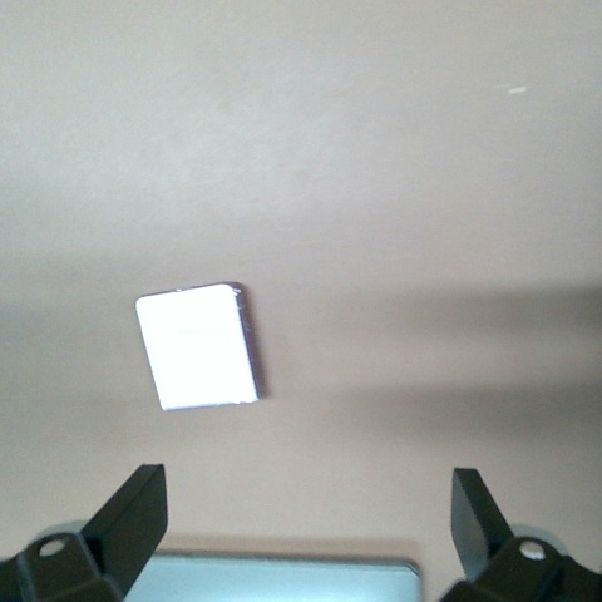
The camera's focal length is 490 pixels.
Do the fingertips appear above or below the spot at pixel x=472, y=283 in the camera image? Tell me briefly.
The fingertips appear below the spot at pixel x=472, y=283 in the camera image.
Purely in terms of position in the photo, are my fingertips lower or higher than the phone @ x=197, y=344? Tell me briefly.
In the photo, the fingertips appear lower than the phone @ x=197, y=344.
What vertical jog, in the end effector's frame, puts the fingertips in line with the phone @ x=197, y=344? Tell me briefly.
Around 8 millimeters up, I think.
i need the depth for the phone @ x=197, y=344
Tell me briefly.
Somewhere near 352 millimeters.
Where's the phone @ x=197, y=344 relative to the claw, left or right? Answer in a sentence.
It's left for the phone @ x=197, y=344.
